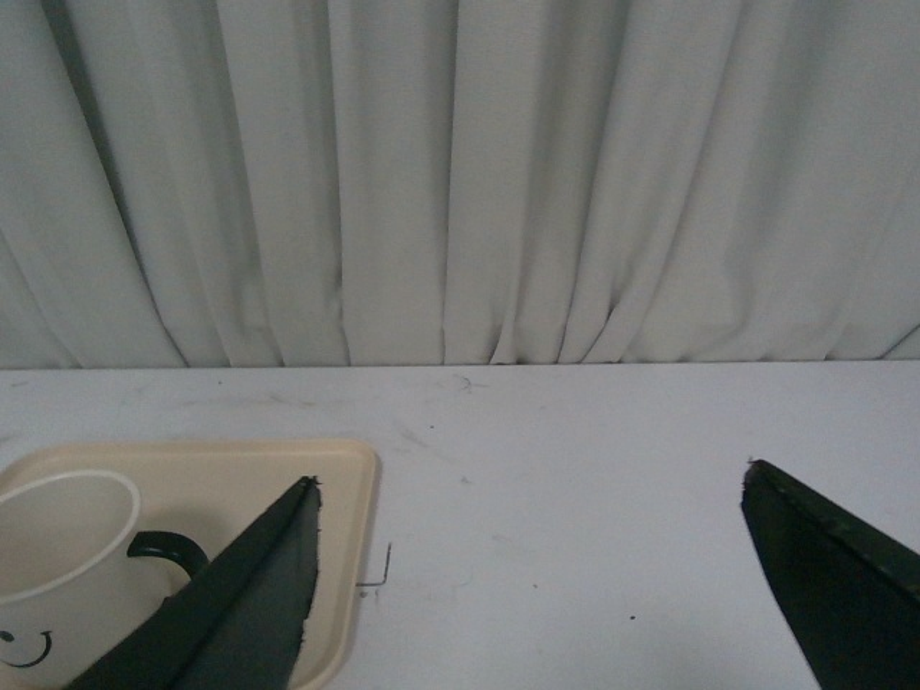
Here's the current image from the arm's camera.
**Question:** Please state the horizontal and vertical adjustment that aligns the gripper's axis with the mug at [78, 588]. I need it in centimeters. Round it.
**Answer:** left: 20 cm, down: 18 cm

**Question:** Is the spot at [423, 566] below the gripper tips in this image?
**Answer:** yes

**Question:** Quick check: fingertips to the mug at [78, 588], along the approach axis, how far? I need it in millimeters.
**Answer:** 114 mm

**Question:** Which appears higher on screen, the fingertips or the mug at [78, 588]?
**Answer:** the fingertips

